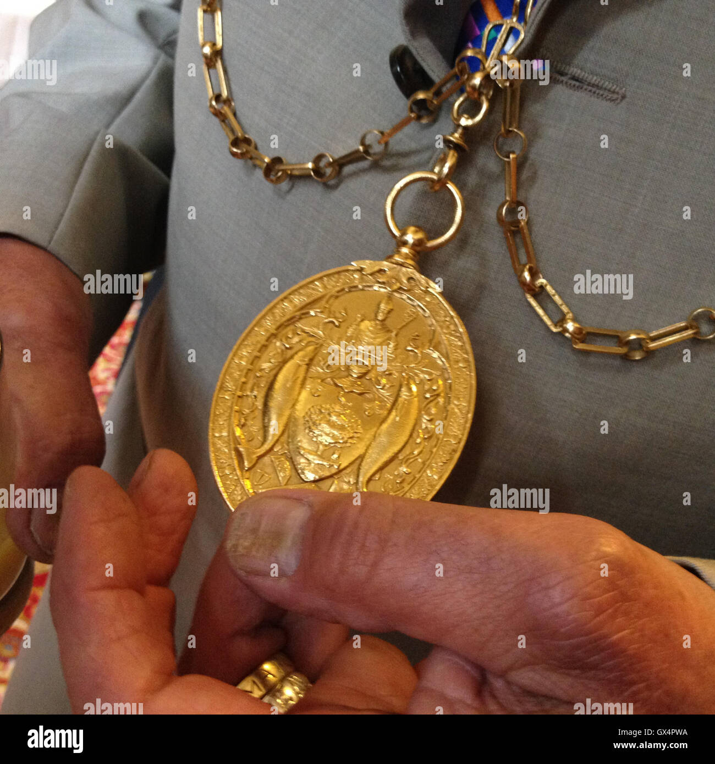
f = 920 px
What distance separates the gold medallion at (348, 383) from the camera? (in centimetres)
19.5 cm
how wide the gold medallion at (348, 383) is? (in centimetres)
5.2 cm
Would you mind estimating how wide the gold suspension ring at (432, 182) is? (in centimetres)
1.6 cm
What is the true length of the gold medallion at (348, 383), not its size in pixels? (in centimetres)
7.5 cm
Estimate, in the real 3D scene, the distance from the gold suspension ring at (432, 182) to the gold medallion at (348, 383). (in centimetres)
4.5 cm
